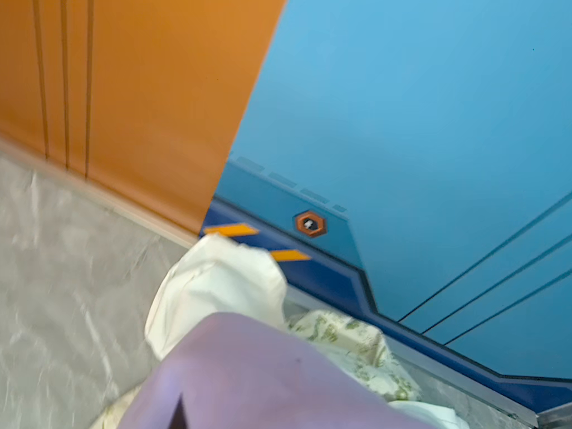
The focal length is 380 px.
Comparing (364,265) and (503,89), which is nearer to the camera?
(503,89)

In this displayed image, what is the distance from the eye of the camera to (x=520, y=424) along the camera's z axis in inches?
24.36

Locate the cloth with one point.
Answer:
(267, 401)

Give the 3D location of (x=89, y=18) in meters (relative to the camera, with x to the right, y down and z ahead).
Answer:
(-0.222, -0.209, 0.381)

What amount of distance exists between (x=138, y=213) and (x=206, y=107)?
0.210m

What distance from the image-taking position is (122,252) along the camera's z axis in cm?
49.5

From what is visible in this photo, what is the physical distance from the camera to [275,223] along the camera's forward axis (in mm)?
534

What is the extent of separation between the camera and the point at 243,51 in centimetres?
37.8

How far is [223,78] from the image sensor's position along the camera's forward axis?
402mm

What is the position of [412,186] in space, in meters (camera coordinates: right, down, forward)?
(0.134, -0.030, 0.451)

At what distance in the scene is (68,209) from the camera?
0.494 m

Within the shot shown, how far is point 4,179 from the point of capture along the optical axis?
0.475 meters

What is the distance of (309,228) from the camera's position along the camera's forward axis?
52.6 centimetres

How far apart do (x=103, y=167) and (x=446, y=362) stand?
23.29 inches

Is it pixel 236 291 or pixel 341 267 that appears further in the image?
pixel 341 267

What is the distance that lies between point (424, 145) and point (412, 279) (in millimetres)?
200

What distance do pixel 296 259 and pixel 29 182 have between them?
1.347 ft

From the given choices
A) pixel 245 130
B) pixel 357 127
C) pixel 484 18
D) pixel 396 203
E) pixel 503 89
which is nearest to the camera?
pixel 484 18
